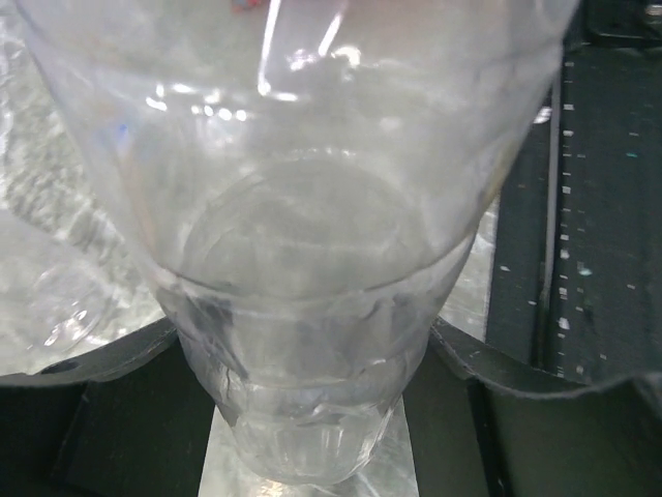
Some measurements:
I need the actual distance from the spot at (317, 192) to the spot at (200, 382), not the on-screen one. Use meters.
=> 0.138 m
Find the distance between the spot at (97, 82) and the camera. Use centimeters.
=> 29.0 cm
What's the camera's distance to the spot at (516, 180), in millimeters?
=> 243 mm
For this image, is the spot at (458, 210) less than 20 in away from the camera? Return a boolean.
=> true
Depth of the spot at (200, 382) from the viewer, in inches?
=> 4.5 in
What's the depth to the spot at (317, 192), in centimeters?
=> 23.0 cm
